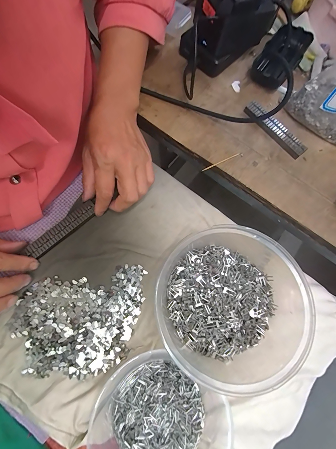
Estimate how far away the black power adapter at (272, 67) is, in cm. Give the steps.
Opposite edges: (301, 27), (260, 85)
Actual span ~ 10.4 cm
Span in the image = sqrt((301 - 260)**2 + (85 - 27)**2) = 71 px
Focal length ~ 220 px
Distance = focal length * actual span / span in the image = 220 * 10.4 / 71 = 32.2 cm
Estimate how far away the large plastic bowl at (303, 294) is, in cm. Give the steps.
Opposite edges: (234, 224), (234, 397)
Actual span ~ 17.6 cm
Span in the image = 397 - 224 = 173 px
Distance = focal length * actual span / span in the image = 220 * 17.6 / 173 = 22.4 cm
